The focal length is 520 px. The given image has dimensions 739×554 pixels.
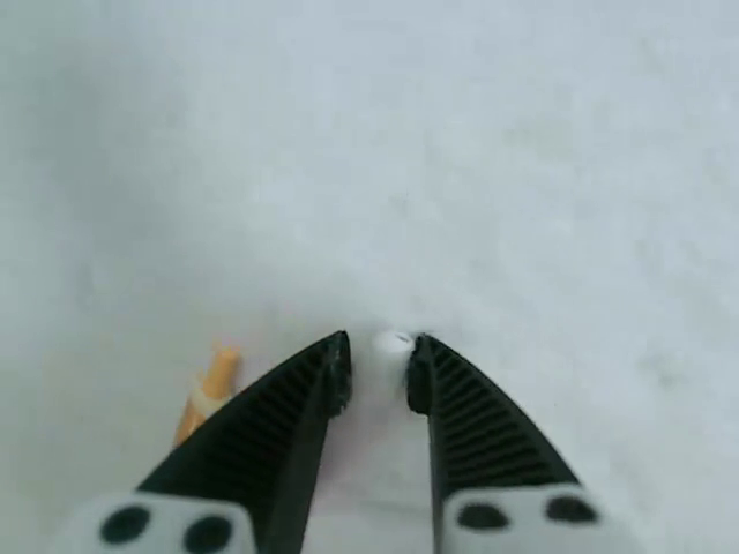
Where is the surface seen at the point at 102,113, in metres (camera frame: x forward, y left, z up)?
(0.138, 0.074, 0.043)

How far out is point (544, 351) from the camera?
0.134 metres

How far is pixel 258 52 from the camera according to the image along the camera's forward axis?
5.03 inches

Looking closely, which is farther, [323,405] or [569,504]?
[323,405]

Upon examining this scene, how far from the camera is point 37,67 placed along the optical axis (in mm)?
137

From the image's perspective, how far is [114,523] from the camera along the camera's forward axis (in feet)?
0.236

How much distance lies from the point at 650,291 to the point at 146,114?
13.5 cm

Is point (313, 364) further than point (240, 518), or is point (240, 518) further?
point (313, 364)

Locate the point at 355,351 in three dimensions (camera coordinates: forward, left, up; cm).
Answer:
(14.0, 0.7, -2.0)

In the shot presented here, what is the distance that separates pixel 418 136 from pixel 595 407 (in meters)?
0.082

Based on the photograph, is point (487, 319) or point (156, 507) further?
point (487, 319)

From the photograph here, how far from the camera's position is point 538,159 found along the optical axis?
0.405 feet

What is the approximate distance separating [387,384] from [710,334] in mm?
80

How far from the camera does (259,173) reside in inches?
5.32

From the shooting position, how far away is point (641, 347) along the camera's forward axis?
129 millimetres

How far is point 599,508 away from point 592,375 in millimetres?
61

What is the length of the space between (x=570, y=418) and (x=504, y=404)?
0.043m

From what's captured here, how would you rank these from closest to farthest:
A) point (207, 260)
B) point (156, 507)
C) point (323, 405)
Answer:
point (156, 507), point (323, 405), point (207, 260)

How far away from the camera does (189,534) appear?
0.232ft

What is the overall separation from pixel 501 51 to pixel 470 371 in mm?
73

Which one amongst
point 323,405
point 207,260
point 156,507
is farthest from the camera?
point 207,260

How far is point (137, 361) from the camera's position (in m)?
0.154

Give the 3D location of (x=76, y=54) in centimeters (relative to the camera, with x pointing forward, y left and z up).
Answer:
(13.5, 7.9, 5.8)
